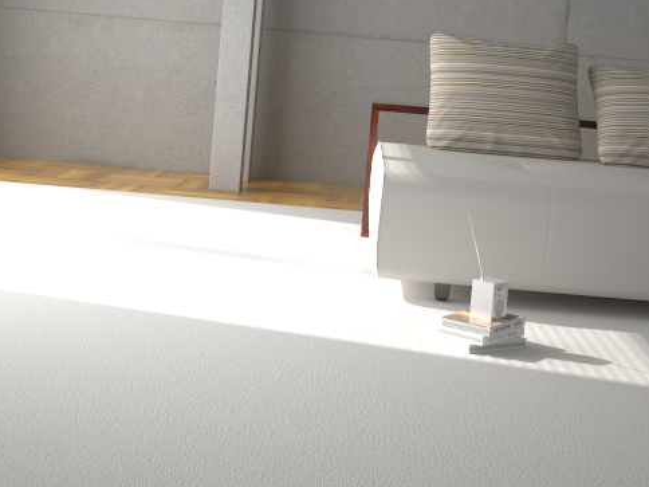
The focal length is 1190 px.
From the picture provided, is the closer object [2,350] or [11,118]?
[2,350]

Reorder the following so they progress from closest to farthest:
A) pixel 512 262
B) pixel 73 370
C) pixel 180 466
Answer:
pixel 180 466, pixel 73 370, pixel 512 262

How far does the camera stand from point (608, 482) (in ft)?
9.55

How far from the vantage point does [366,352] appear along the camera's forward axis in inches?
156

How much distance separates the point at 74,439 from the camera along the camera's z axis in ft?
9.59

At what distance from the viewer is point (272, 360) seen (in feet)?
12.4

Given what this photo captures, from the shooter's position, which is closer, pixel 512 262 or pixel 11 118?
pixel 512 262

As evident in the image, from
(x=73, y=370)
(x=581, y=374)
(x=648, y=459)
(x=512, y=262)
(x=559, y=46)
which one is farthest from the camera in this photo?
(x=559, y=46)

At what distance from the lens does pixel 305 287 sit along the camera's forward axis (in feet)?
16.1

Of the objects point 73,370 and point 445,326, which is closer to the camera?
point 73,370

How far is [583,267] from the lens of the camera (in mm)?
4720

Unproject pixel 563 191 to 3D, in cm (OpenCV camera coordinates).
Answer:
(95, -21, 470)

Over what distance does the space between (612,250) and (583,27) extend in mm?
4154

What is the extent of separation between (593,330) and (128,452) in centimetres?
224

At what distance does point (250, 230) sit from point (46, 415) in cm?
324

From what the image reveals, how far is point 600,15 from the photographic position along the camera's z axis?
333 inches

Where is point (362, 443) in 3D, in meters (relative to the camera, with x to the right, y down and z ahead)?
(0.10, 0.49, 3.05)

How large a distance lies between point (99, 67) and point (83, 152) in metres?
0.63

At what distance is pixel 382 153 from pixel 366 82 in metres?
3.22

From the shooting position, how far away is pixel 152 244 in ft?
18.4

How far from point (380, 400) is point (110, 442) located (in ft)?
2.75

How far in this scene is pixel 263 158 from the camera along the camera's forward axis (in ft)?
28.5

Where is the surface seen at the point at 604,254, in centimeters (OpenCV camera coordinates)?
(111, 4, 471)
